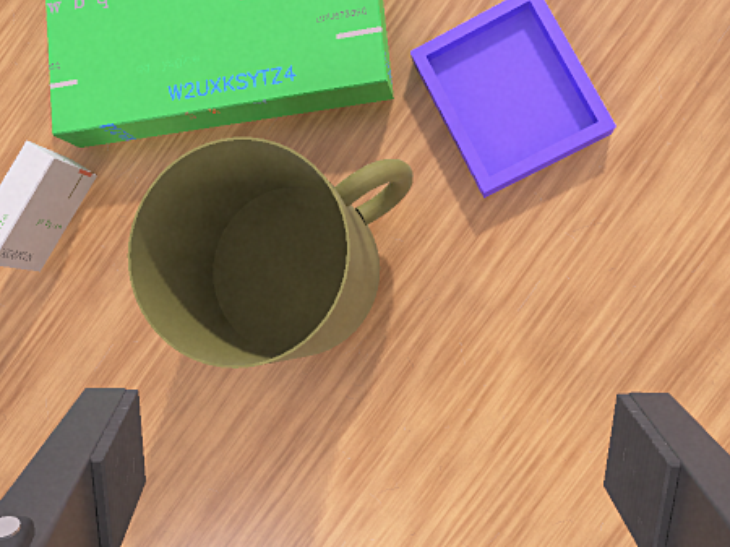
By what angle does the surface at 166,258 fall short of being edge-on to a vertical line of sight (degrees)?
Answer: ~1°
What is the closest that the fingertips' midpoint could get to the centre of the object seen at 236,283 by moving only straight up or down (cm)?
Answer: ~9.1 centimetres
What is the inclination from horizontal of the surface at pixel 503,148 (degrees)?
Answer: ~0°
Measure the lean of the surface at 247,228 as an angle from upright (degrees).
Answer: ~90°
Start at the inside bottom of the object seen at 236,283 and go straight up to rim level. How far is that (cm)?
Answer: ~9.3 centimetres
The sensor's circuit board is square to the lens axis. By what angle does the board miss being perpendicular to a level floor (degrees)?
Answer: ~80°
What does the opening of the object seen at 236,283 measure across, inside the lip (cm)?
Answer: ~9.0 centimetres
